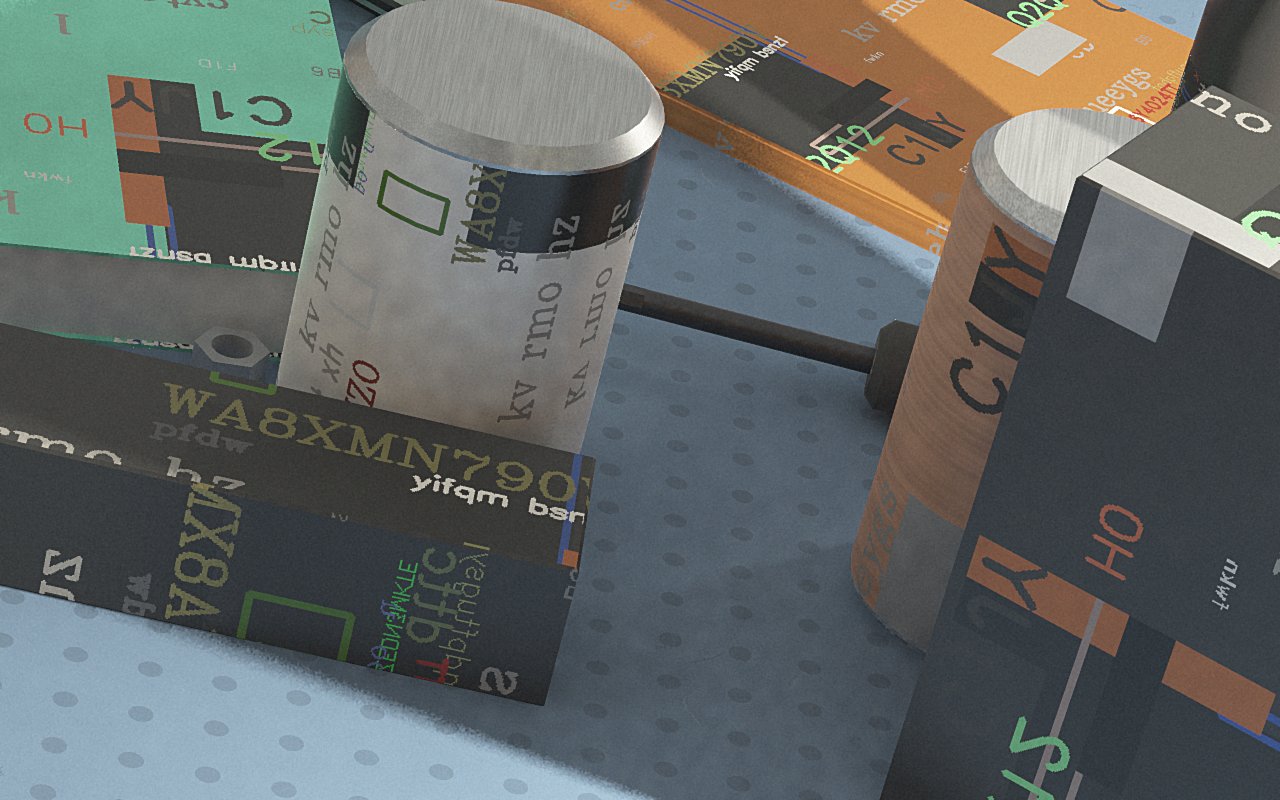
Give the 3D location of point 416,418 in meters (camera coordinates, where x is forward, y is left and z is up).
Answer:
(0.982, 0.051, -0.004)

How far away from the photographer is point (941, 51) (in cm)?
126.1

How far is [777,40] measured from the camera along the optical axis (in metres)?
1.244

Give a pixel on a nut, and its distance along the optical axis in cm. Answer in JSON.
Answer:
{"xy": [231, 353], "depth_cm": 105.3}

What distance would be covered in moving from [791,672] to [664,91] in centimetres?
25.5

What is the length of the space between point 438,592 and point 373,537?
0.020m

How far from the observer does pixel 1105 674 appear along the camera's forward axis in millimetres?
916

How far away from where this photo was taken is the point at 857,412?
1.101 metres

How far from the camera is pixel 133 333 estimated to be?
1052 mm

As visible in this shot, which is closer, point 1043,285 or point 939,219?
point 1043,285

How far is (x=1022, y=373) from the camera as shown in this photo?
2.953ft

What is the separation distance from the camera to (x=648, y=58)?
121.7 centimetres

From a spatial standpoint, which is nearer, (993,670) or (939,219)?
(993,670)

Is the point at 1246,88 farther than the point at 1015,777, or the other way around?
the point at 1246,88

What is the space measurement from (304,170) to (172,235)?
0.052 metres

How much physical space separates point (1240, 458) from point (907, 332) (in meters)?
0.221

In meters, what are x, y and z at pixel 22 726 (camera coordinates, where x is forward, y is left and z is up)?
(0.920, 0.131, -0.069)

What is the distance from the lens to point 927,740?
94.8 cm
